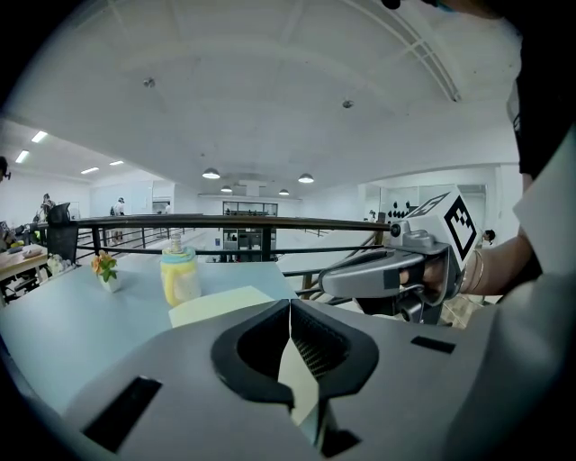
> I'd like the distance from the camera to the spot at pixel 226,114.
Approximately 221.8 centimeters.
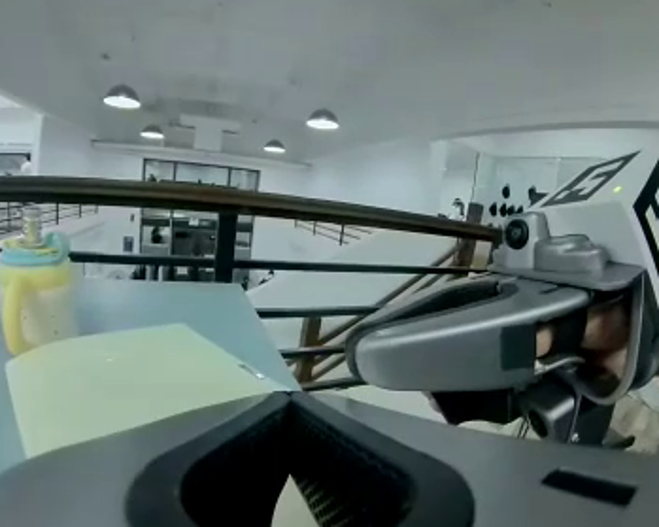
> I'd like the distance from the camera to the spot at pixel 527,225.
Approximately 14.8 centimeters.
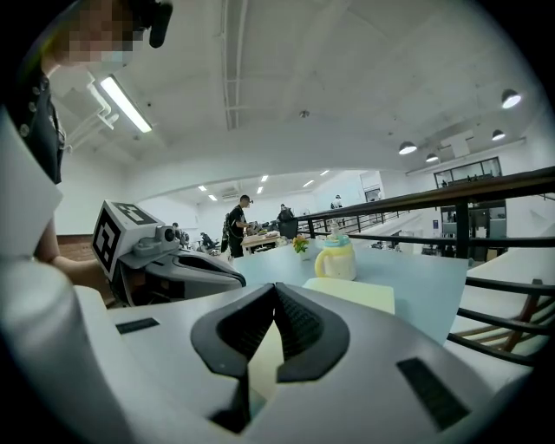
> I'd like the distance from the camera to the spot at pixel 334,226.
Approximately 45.6 centimeters.
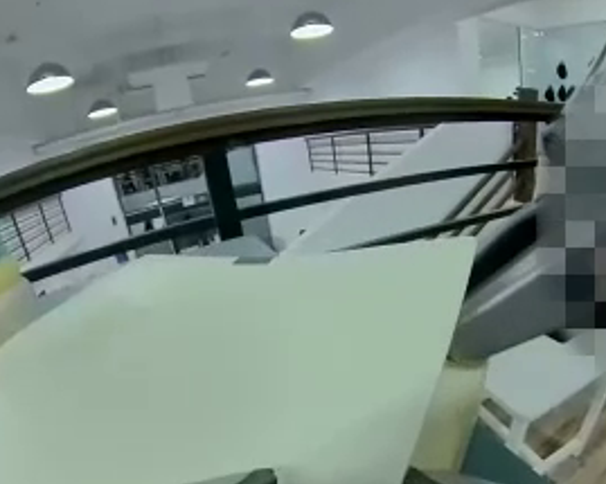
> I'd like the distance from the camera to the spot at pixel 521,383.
Approximately 59.3 centimeters.
